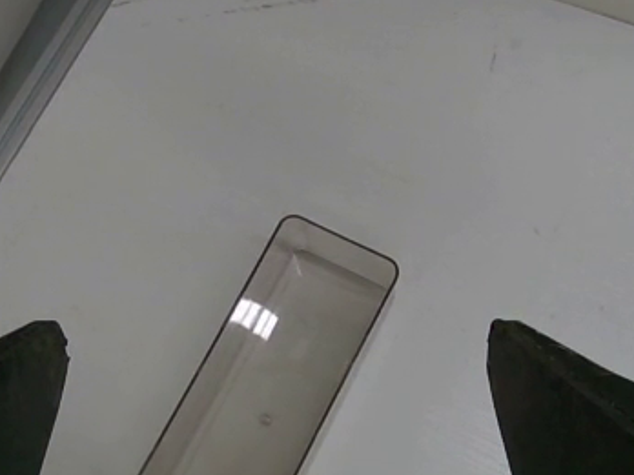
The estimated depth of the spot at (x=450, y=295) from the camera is 18.4 in.
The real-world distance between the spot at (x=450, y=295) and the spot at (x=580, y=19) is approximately 9.2 in.
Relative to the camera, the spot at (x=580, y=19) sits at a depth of 20.9 in.
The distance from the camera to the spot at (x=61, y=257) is 19.5 in.
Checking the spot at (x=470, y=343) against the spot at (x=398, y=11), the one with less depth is the spot at (x=470, y=343).
